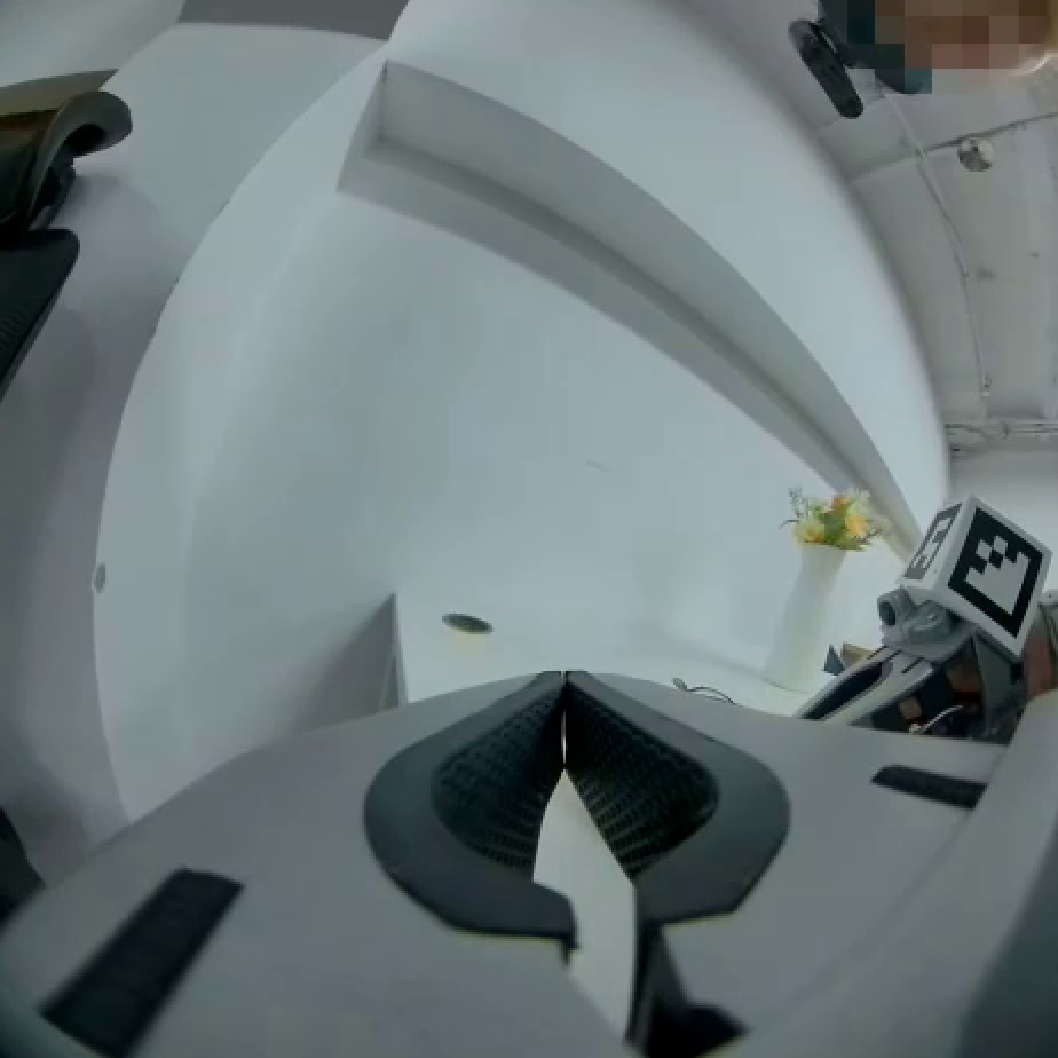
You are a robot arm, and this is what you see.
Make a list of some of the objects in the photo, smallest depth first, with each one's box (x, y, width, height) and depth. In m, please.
1. yellow flower bouquet: [783, 488, 106, 64], 0.438 m
2. white vase: [765, 545, 82, 149], 0.460 m

